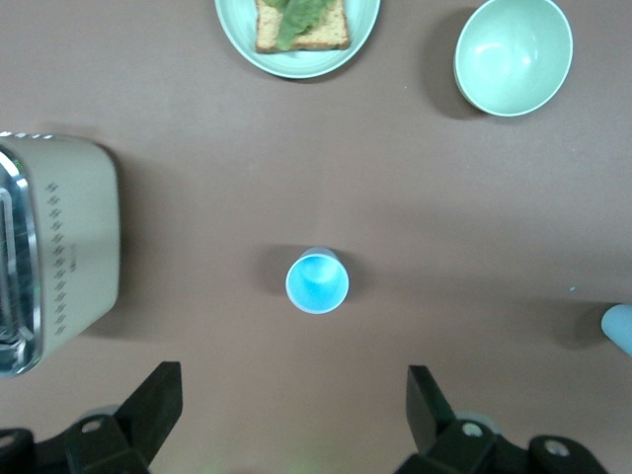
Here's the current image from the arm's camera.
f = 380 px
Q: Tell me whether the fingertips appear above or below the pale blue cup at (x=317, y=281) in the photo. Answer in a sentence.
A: The fingertips appear below the pale blue cup at (x=317, y=281) in the photo.
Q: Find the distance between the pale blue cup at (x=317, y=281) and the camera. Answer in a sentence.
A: The pale blue cup at (x=317, y=281) sits about 55.7 centimeters away.
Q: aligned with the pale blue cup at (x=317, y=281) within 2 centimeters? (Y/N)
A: N.
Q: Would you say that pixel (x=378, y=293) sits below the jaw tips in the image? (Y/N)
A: N.
